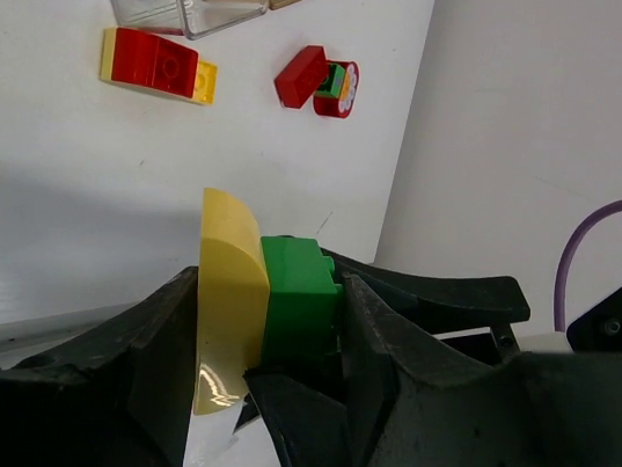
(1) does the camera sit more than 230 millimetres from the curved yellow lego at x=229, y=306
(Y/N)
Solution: N
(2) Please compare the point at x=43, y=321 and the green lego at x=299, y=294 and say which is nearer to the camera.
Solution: The green lego at x=299, y=294
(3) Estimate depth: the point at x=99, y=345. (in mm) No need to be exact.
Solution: 81 millimetres
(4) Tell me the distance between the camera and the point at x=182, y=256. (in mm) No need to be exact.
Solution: 386 millimetres
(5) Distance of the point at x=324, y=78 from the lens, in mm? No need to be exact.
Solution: 476 millimetres
